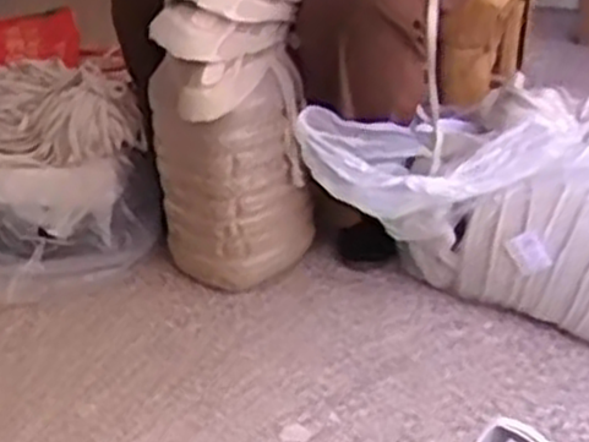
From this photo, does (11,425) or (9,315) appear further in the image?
(9,315)

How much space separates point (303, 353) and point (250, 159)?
252mm

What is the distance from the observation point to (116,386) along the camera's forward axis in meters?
1.159

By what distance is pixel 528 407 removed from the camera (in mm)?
1134

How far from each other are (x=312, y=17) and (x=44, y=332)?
0.544 metres

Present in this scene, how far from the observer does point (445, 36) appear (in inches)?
50.63

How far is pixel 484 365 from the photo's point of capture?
119.0cm

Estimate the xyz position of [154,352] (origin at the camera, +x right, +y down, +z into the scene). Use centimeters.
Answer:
(-17.9, 16.8, 121.5)

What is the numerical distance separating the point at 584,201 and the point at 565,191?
0.083 ft

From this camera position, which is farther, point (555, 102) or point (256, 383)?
point (555, 102)

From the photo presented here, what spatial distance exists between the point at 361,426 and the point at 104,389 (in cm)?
31.3

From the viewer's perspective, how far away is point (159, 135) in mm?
1253

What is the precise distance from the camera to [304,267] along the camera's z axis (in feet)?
4.497

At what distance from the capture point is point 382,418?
1119mm

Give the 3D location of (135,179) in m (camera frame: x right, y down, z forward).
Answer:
(-0.225, -0.059, 1.336)

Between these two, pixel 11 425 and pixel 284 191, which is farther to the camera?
pixel 284 191

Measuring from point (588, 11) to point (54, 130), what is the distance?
1229 mm

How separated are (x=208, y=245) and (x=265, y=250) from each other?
0.077m

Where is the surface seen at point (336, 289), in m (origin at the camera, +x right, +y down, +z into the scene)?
(0.055, 0.093, 1.306)

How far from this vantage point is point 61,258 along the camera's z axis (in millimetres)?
1273

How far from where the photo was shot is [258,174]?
4.056ft
